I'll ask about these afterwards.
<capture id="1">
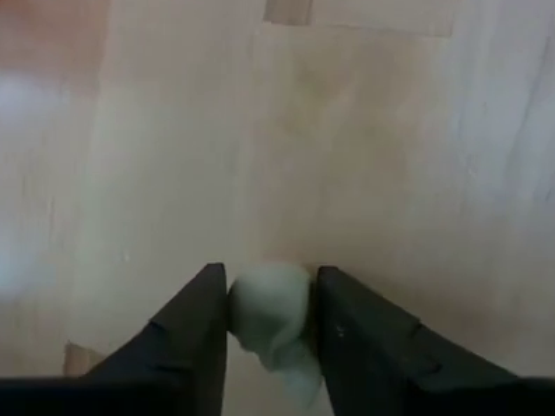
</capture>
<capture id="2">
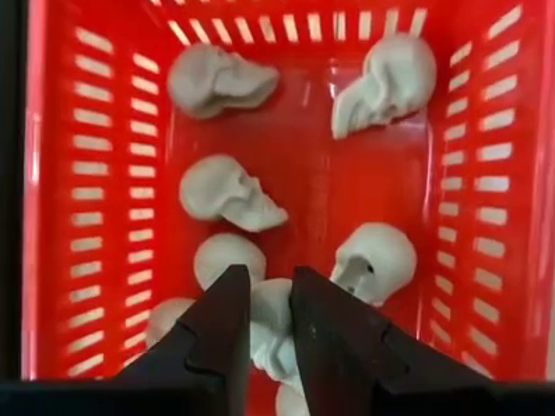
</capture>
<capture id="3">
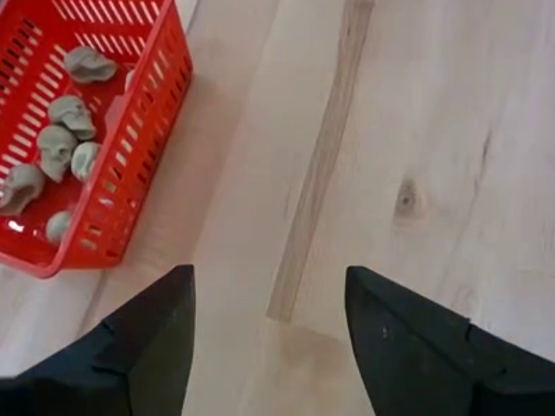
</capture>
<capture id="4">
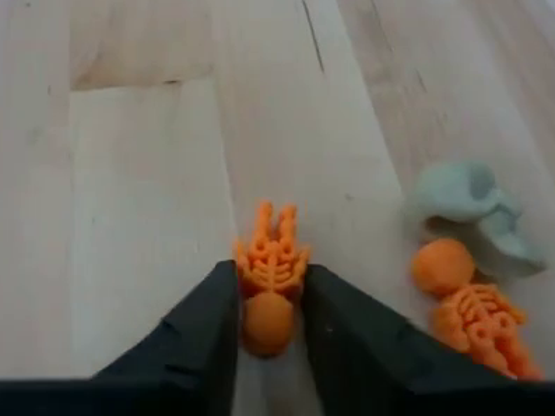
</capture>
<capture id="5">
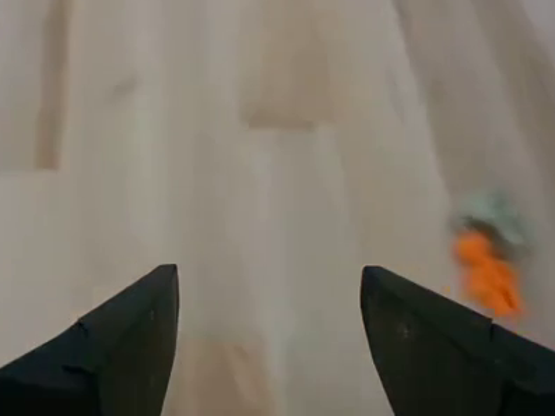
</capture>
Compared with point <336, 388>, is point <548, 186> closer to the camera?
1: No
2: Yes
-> 1: No
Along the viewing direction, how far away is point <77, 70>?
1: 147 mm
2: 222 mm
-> 2: 222 mm
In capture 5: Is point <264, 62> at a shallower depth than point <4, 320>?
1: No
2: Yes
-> 1: No
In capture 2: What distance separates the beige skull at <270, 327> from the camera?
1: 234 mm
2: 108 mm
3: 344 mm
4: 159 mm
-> 2: 108 mm
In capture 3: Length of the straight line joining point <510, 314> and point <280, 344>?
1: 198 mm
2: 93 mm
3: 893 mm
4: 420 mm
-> 2: 93 mm
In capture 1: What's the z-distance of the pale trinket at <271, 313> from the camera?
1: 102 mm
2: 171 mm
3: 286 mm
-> 1: 102 mm
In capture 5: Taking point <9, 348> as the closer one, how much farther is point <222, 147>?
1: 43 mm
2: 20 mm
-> 1: 43 mm
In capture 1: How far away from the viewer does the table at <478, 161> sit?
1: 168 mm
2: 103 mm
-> 2: 103 mm
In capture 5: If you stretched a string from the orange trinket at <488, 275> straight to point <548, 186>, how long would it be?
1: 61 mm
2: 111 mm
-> 1: 61 mm
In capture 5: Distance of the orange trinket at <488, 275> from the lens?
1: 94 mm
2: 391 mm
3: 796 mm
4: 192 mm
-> 4: 192 mm
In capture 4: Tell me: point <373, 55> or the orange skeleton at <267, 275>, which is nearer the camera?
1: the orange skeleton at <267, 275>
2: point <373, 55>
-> 1: the orange skeleton at <267, 275>
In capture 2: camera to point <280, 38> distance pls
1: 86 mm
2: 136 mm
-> 2: 136 mm
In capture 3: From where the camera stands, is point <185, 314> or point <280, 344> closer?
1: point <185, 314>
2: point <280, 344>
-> 1: point <185, 314>
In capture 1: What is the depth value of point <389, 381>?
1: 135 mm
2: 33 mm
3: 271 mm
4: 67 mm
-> 4: 67 mm
